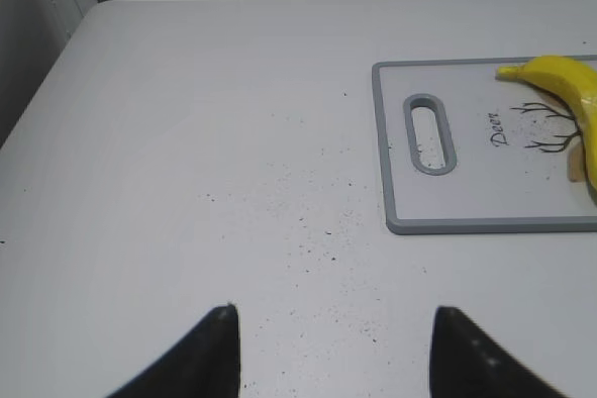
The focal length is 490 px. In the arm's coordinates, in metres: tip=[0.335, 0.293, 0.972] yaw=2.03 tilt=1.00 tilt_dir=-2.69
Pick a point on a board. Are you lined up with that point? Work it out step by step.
Board: at (475, 202)
Spot straight below the gripper: below the image
Error right in the image ≈ 0.127 m
Error up in the image ≈ 0.211 m
Image right, in the arm's axes = (cos(yaw), sin(yaw)) = (cos(2.03), sin(2.03)) = (-0.443, 0.896)
Image up, in the arm's axes = (-sin(yaw), cos(yaw)) = (-0.896, -0.443)
Move = error right × image right + error up × image up = 0.127 × (-0.443, 0.896) + 0.211 × (-0.896, -0.443) = (-0.245, 0.020) m
New position = tip + move = (0.335, 0.293) + (-0.245, 0.020) = (0.090, 0.313) m
Length of the move = √((-0.245)² + 0.020²) = 0.246 m
Lined up (within 0.02 m)? 0.246 ≥ 0.02, so no
